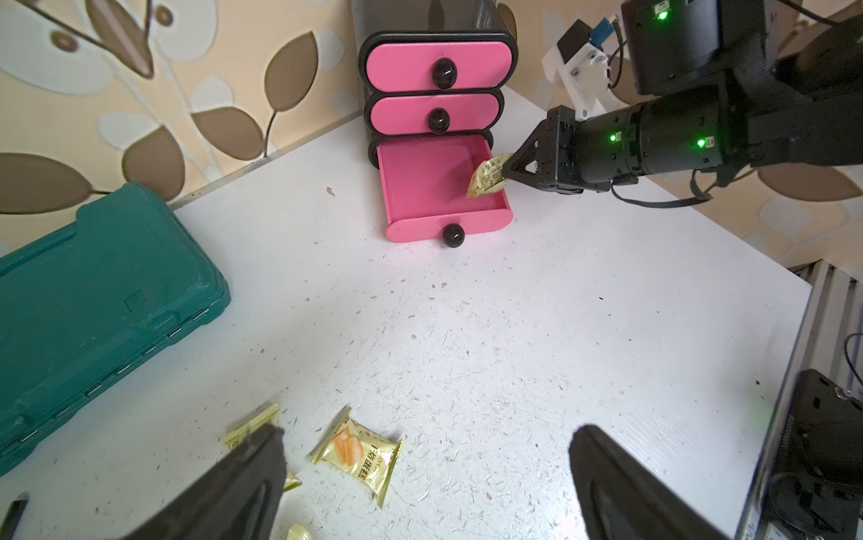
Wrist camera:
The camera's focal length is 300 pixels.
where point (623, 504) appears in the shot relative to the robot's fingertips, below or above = below
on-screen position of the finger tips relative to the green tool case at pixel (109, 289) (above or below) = below
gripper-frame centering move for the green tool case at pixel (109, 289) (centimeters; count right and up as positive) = [-31.8, -6.4]
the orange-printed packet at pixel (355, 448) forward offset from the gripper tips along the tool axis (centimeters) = 11.9
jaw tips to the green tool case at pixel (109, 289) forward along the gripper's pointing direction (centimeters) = 19.5
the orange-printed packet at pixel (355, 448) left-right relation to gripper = left
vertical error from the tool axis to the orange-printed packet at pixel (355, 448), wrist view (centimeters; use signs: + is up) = -18.1
